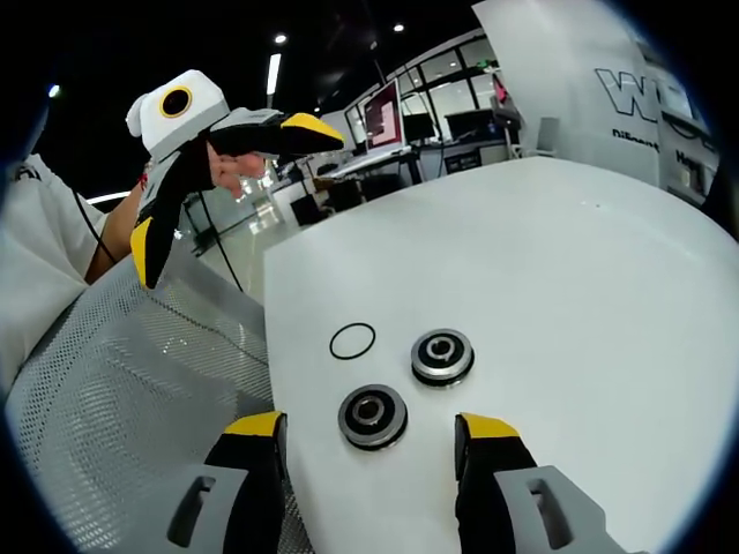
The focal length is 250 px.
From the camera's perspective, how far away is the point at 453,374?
0.14 metres

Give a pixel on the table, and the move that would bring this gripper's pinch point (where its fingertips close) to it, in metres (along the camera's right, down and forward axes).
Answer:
[555, 264], offset (0.198, -0.097, 0.085)

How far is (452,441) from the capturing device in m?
0.12

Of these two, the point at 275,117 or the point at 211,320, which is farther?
the point at 211,320

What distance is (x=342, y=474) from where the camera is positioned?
120 millimetres

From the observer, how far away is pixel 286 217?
3.46m

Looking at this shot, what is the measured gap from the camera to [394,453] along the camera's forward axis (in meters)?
0.12

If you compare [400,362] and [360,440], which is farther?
[400,362]

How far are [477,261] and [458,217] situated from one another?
15.2 centimetres

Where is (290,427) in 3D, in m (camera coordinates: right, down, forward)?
(-0.061, 0.099, 0.157)

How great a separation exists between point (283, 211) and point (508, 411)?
384.2 centimetres

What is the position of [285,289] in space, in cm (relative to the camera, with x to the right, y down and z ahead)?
(-12.8, -1.1, 34.7)

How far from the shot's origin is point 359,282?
0.30 metres

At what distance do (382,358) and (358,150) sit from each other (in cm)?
548.5

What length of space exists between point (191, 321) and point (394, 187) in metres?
2.30

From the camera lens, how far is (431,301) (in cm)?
22.9

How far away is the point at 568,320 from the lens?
0.504 ft

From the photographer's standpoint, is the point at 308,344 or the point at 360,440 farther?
the point at 308,344
